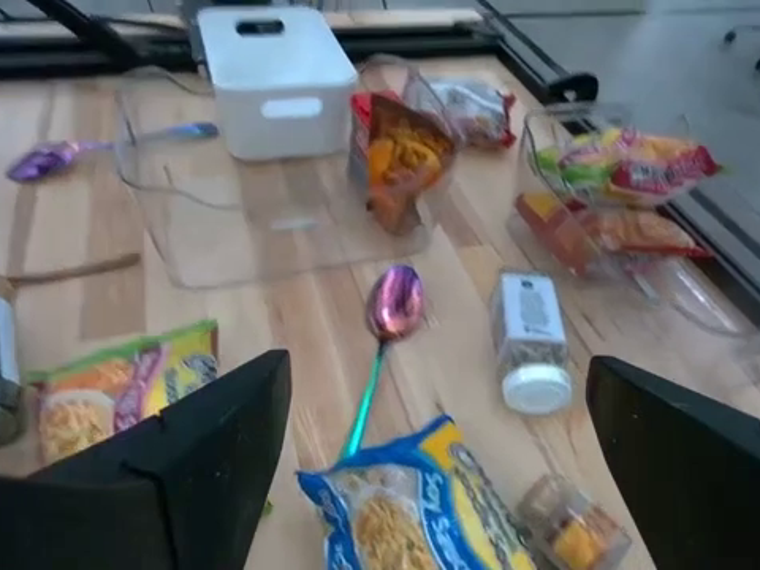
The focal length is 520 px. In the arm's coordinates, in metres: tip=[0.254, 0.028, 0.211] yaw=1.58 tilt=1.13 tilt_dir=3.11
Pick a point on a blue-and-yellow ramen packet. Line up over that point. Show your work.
Blue-and-yellow ramen packet: at (414, 512)
Where the gripper would land: below the picture
Error right in the picture ≈ 0.014 m
Error up in the picture ≈ 0.037 m
Picture right, in the arm's axes = (cos(yaw), sin(yaw)) = (cos(1.58), sin(1.58)) = (-0.009, 1.000)
Picture up, in the arm's axes = (-sin(yaw), cos(yaw)) = (-1.000, -0.009)
Move = error right · picture right + error up · picture up = 0.014 · (-0.009, 1.000) + 0.037 · (-1.000, -0.009) = (-0.037, 0.014) m
Target = tip + move = (0.254, 0.028) + (-0.037, 0.014) = (0.217, 0.042) m
Length of the move = √((-0.037)² + 0.014²) = 0.040 m
Lined up before moving (within 0.02 m)? 0.040 ≥ 0.02, so no
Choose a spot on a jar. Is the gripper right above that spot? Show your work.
Jar: at (529, 334)
Where the gripper would land: below the picture
Error right in the picture ≈ 0.099 m
Error up in the picture ≈ 0.163 m
Picture right, in the arm's axes = (cos(yaw), sin(yaw)) = (cos(1.58), sin(1.58)) = (-0.009, 1.000)
Picture up, in the arm's axes = (-sin(yaw), cos(yaw)) = (-1.000, -0.009)
Move = error right · picture right + error up · picture up = 0.099 · (-0.009, 1.000) + 0.163 · (-1.000, -0.009) = (-0.164, 0.098) m
Target = tip + move = (0.254, 0.028) + (-0.164, 0.098) = (0.090, 0.126) m
Length of the move = √((-0.164)² + 0.098²) = 0.191 m
Lined up (within 0.02 m)? 0.191 ≥ 0.02, so no
